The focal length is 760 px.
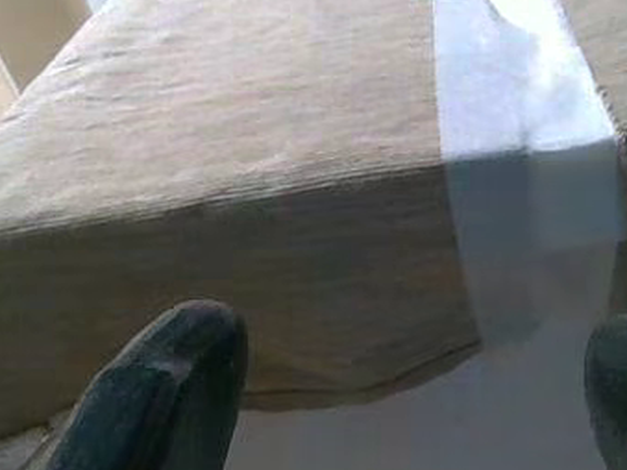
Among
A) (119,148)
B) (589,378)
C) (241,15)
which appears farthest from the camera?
(241,15)

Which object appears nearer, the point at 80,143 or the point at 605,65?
the point at 605,65

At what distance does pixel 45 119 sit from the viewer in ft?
0.912

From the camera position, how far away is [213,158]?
0.729 ft

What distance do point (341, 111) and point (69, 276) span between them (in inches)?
3.72

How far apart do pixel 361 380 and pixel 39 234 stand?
10.9 cm

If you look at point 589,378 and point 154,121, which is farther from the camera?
point 154,121

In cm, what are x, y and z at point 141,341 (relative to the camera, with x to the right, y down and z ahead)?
(-2.0, 1.3, 8.8)

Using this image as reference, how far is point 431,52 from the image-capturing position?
0.244 meters

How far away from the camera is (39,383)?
262mm

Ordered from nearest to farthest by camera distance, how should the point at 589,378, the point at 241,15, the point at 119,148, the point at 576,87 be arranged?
1. the point at 589,378
2. the point at 576,87
3. the point at 119,148
4. the point at 241,15

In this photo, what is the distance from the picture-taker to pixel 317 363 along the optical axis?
243 mm

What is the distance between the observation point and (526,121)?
0.644 feet

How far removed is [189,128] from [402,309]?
0.289 ft

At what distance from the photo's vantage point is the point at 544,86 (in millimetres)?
208

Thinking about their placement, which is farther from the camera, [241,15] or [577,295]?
[241,15]

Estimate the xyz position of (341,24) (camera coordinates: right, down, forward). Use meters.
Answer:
(0.010, -0.077, 0.284)

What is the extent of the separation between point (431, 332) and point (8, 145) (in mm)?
158

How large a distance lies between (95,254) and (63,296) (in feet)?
0.071

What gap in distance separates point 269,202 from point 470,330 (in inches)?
3.11

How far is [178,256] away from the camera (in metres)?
0.219

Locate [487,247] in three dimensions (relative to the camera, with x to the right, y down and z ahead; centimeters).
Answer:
(4.8, 0.4, 20.7)

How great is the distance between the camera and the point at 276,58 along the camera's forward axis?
272 mm
